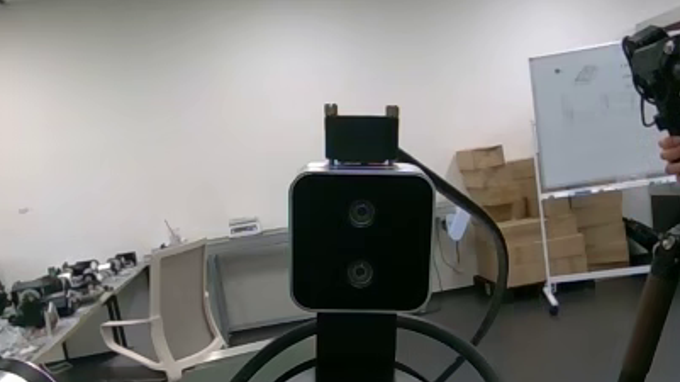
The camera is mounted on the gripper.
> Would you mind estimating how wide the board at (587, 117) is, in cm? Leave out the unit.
68
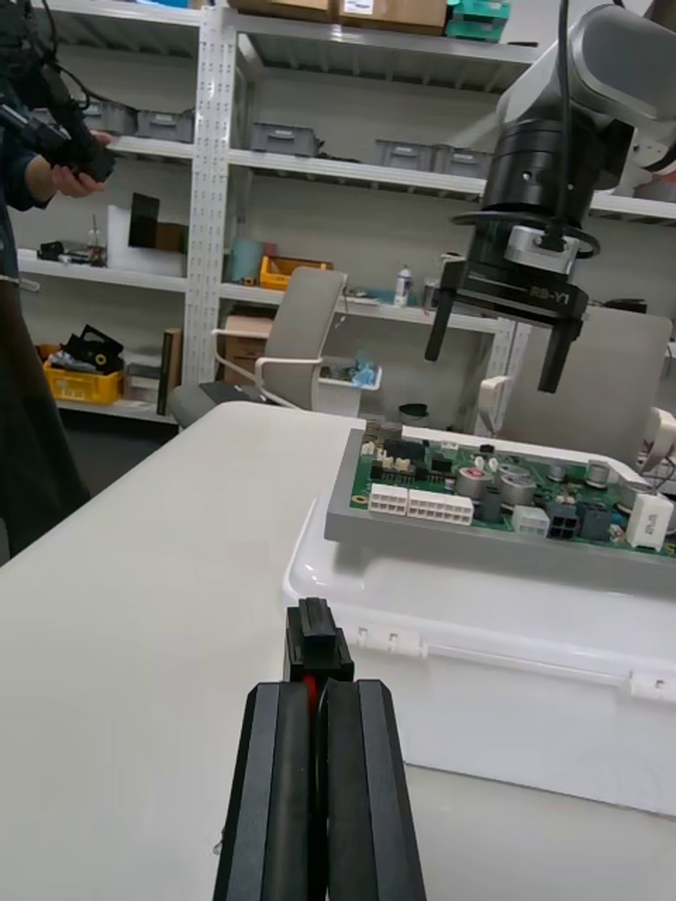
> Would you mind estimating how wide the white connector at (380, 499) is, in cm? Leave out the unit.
2
